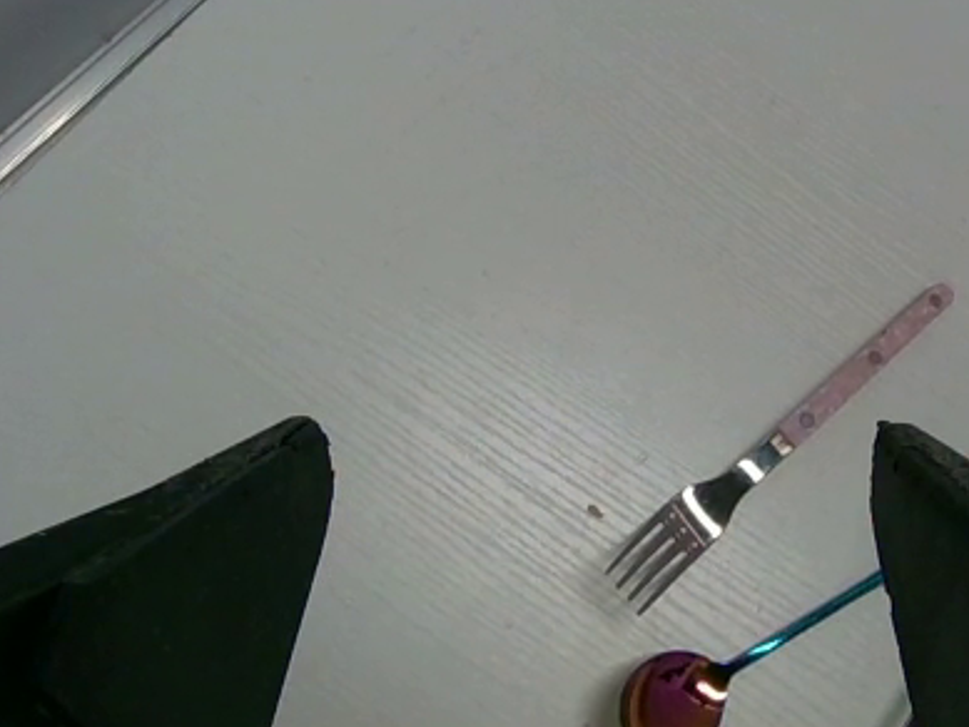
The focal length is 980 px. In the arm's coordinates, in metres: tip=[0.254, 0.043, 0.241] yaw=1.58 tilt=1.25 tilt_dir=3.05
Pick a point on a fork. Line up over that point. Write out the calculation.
Fork: pixel (676, 536)
Spot straight below the gripper: (428, 582)
Gap right in the picture ≈ 0.096 m
Gap up in the picture ≈ 0.021 m
Picture right, in the arm's axes = (cos(yaw), sin(yaw)) = (cos(1.58), sin(1.58)) = (-0.009, 1.000)
Picture up, in the arm's axes = (-sin(yaw), cos(yaw)) = (-1.000, -0.009)
Move = gap right × picture right + gap up × picture up = 0.096 × (-0.009, 1.000) + 0.021 × (-1.000, -0.009) = (-0.022, 0.096) m
Target = tip + move = (0.254, 0.043) + (-0.022, 0.096) = (0.232, 0.139) m
Length of the move = √((-0.022)² + 0.096²) = 0.098 m
Already lined up (within 0.02 m)? 0.098 ≥ 0.02, so no
